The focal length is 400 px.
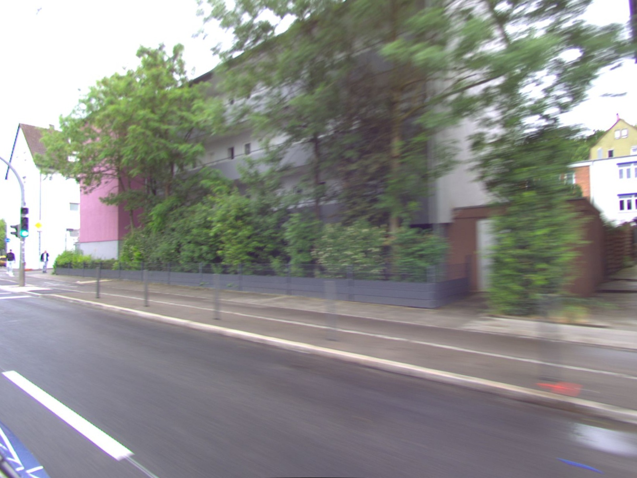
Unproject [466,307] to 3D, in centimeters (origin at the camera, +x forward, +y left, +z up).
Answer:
(998, -371, -166)

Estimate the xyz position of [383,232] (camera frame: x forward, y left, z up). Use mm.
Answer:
(11106, -1833, 190)

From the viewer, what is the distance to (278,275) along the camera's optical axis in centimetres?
1588

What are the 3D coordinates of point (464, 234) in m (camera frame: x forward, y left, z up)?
(12.35, -4.54, 0.14)

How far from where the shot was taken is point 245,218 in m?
14.9

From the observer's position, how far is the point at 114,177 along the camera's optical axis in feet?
70.9

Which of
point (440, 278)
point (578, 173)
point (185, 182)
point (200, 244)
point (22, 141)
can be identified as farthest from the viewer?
point (22, 141)

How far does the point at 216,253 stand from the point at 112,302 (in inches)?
226

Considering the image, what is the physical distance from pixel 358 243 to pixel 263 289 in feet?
13.5

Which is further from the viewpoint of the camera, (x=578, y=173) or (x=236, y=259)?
(x=236, y=259)

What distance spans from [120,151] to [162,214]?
324 cm

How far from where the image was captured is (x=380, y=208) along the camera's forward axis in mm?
10907

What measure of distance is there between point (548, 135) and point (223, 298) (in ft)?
33.5

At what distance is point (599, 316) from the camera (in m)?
8.39

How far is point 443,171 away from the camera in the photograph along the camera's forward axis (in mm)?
12532

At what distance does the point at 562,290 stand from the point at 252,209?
10301 millimetres

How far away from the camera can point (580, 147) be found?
866 cm

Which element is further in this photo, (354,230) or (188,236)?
(188,236)

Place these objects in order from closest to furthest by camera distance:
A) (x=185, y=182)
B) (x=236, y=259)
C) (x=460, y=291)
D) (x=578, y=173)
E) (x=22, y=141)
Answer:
(x=578, y=173) → (x=460, y=291) → (x=236, y=259) → (x=185, y=182) → (x=22, y=141)

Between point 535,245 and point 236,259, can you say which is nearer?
point 535,245

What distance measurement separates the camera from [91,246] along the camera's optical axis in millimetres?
26040

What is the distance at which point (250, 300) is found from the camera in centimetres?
1254

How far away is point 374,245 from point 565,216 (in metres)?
4.65
